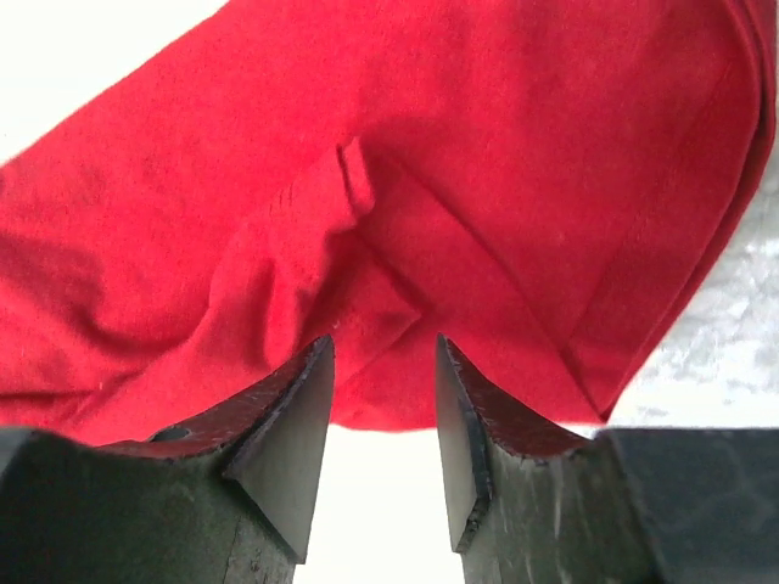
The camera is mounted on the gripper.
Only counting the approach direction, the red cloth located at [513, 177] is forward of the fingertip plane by 60 mm.
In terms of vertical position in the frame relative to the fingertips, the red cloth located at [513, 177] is further up.
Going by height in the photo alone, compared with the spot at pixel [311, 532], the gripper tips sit higher.
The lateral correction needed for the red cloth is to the right.
